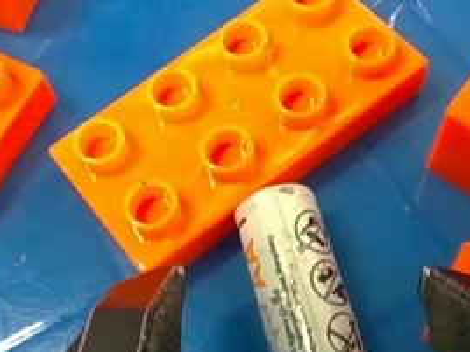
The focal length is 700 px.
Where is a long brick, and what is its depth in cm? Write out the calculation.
Position in the image: (246, 107)
Edges: (100, 219), (376, 15)
Apparent size = √((376 − 100)² + (219 − 15)²) = 343 px
True size ≈ 6.3 cm
Depth = focal length × true size ÷ apparent size = 700 × 6.3 ÷ 343 = 12.9 cm
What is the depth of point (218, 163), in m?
0.121
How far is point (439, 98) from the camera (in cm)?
13.1
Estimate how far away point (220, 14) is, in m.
0.146
